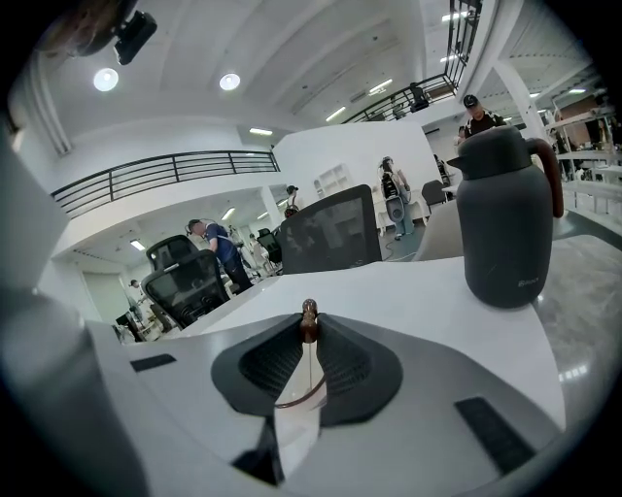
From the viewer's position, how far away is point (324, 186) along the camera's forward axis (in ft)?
11.646

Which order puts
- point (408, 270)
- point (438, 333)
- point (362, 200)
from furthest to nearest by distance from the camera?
point (362, 200) > point (408, 270) > point (438, 333)

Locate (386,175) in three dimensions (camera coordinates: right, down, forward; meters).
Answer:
(1.235, -1.176, 2.156)

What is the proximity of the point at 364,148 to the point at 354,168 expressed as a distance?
1.639 feet

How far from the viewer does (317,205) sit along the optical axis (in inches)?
22.98

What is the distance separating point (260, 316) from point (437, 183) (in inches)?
125.11

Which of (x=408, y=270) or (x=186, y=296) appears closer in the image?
(x=408, y=270)

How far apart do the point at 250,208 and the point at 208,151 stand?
2.308 meters

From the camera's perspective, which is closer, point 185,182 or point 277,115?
point 185,182

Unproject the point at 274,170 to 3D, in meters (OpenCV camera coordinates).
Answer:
(-1.205, -2.433, 4.353)

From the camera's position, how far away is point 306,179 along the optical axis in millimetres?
3778

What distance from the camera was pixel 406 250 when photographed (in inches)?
74.18

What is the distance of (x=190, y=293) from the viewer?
0.730 metres

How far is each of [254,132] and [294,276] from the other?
5601 millimetres

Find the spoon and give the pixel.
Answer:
(308, 313)

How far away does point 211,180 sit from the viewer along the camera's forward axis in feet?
9.538

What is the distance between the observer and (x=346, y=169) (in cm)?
309.4

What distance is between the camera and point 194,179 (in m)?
2.675
